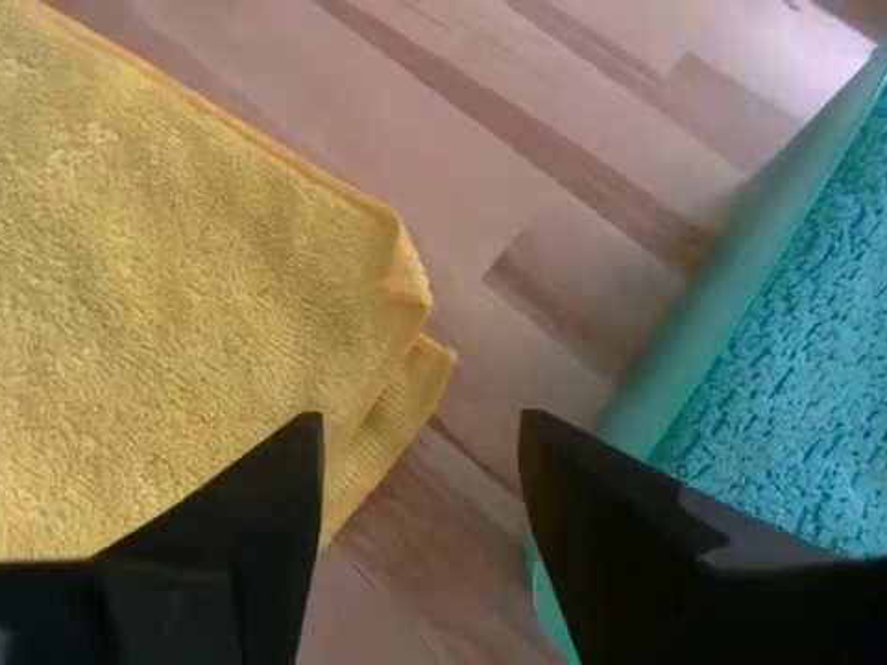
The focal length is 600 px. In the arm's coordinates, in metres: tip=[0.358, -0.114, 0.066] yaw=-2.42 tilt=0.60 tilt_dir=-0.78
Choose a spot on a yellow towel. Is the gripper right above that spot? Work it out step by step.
Yellow towel: at (87, 285)
Going straight down, the gripper lands at: (415, 454)
Error right in the image ≈ -0.107 m
Error up in the image ≈ 0.054 m
Image right, in the arm's axes = (cos(yaw), sin(yaw)) = (cos(-2.42), sin(-2.42)) = (-0.751, -0.661)
Image up, in the arm's axes = (-sin(yaw), cos(yaw)) = (0.661, -0.751)
Move = error right × image right + error up × image up = -0.107 × (-0.751, -0.661) + 0.054 × (0.661, -0.751) = (0.116, 0.030) m
Target = tip + move = (0.358, -0.114) + (0.116, 0.030) = (0.474, -0.084) m
Length of the move = √(0.116² + 0.030²) = 0.120 m
Lined up (within 0.02 m)? 0.120 ≥ 0.02, so no
